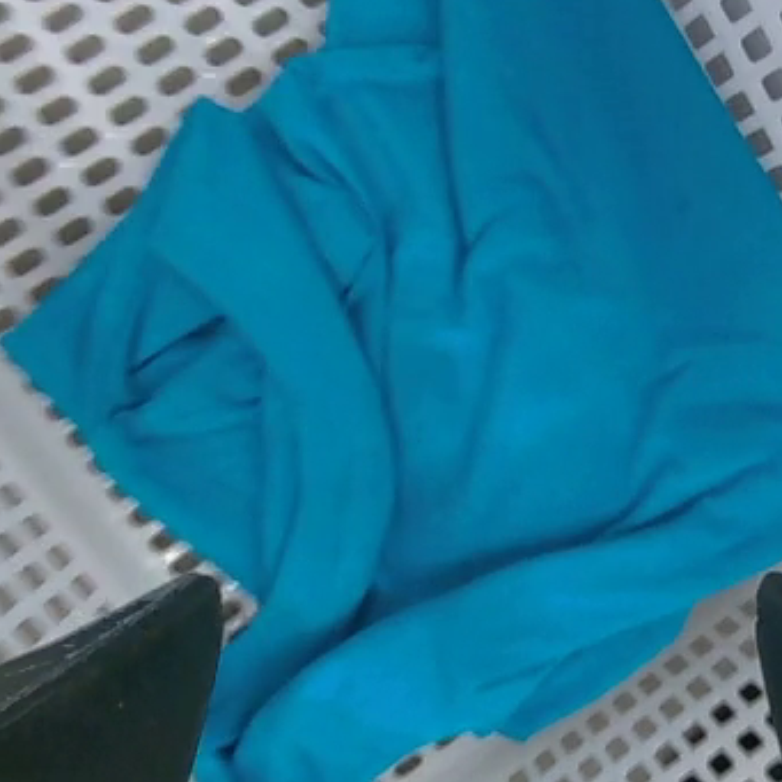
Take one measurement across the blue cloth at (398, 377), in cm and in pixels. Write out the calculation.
Real size ≈ 19.0 cm
Edge pixels: (159, 517), (758, 168)
Size in the image = √((758 - 159)² + (517 - 168)²) = 693 px
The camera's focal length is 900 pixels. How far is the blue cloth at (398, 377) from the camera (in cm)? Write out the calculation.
Depth = focal length × real size / size in the image = 900 × 19.0 / 693 = 24.7 cm
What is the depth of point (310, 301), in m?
0.24
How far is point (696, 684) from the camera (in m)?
0.28
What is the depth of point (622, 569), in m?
0.25
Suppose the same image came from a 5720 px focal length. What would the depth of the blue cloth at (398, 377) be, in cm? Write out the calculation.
Depth = focal length × real size / size in the image = 5720 × 19.0 / 693 = 156.8 cm
